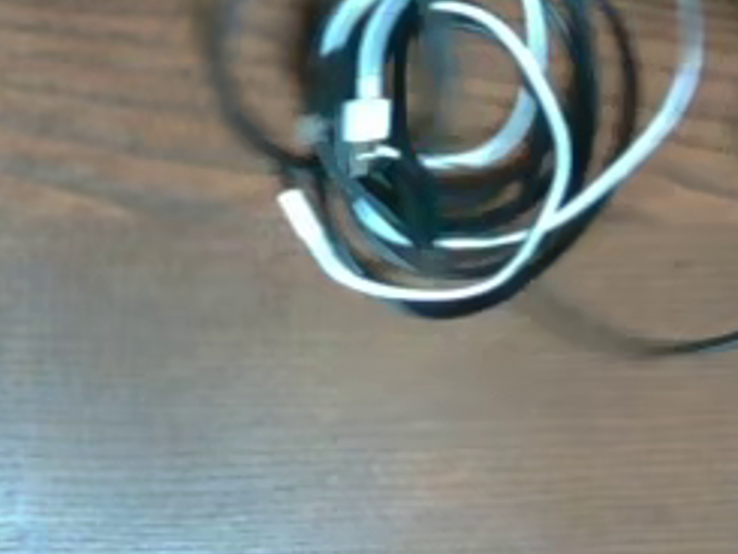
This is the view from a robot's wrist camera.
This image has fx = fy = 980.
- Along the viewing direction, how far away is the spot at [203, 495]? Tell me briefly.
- Roughly 13.7 inches from the viewpoint.
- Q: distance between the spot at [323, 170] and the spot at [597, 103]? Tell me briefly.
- Approximately 4.6 inches.
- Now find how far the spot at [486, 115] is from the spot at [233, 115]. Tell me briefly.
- roughly 3.8 inches
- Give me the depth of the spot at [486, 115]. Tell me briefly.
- Estimated at 14.6 inches.
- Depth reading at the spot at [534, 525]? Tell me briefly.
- It's about 15.3 inches away.
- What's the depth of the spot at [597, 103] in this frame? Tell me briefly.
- 15.2 inches.
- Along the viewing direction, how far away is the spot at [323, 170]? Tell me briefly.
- The depth is 13.9 inches.
